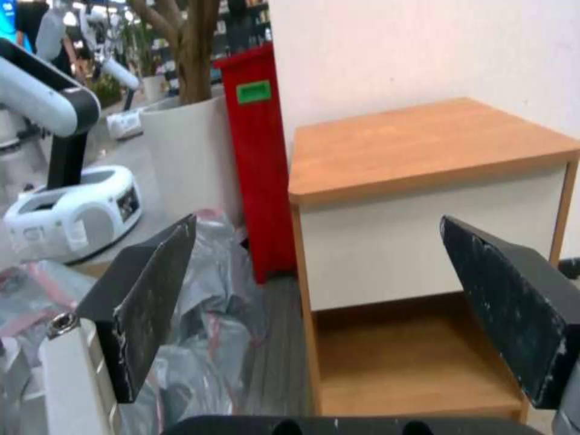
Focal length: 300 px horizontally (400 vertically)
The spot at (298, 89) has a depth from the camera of 0.697m.
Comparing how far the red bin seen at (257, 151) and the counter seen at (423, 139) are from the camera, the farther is the red bin.
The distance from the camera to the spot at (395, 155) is 0.451m.
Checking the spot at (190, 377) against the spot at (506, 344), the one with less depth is the spot at (506, 344).
